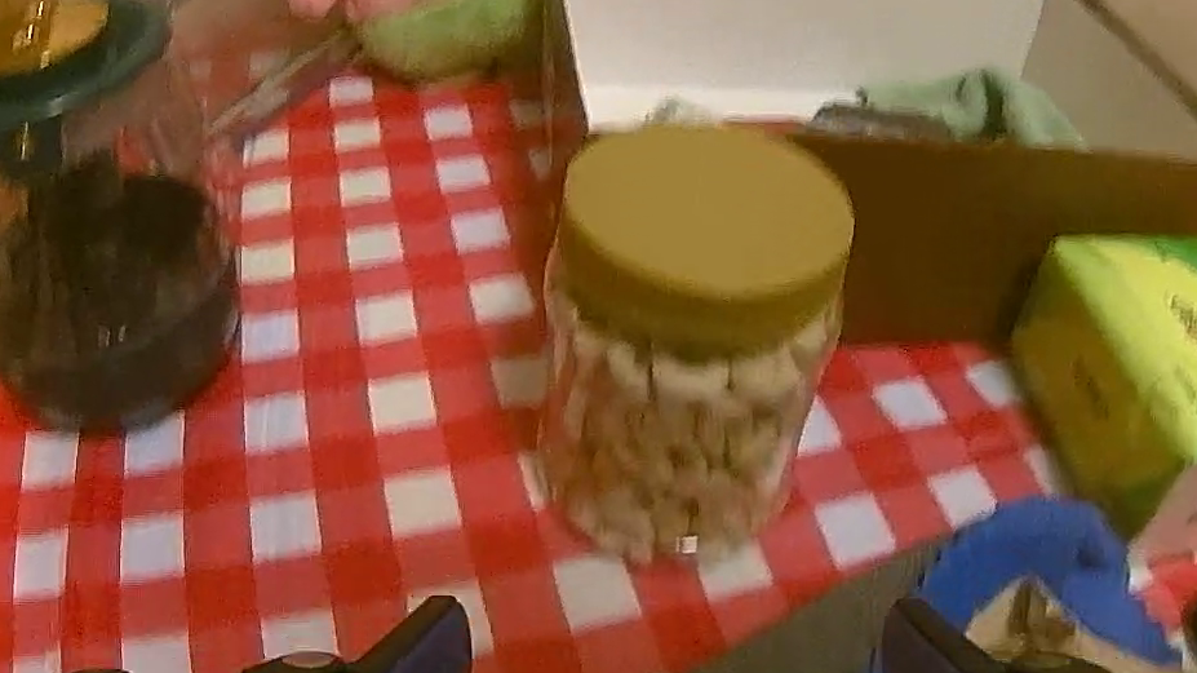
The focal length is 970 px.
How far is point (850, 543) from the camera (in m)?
0.382
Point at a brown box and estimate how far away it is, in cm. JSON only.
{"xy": [735, 21], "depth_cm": 57.8}
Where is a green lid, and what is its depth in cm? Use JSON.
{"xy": [9, 91], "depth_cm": 26.2}
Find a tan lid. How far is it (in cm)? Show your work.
Location: (691, 237)
Opposite edges: (558, 238), (851, 238)
Size in the image = 851 − 558 = 293 px
Real size ≈ 9.0 cm
Distance from the camera = focal length × real size ÷ size in the image = 970 × 9.0 ÷ 293 = 29.8 cm
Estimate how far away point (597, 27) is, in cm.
56.7
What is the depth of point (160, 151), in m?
0.313
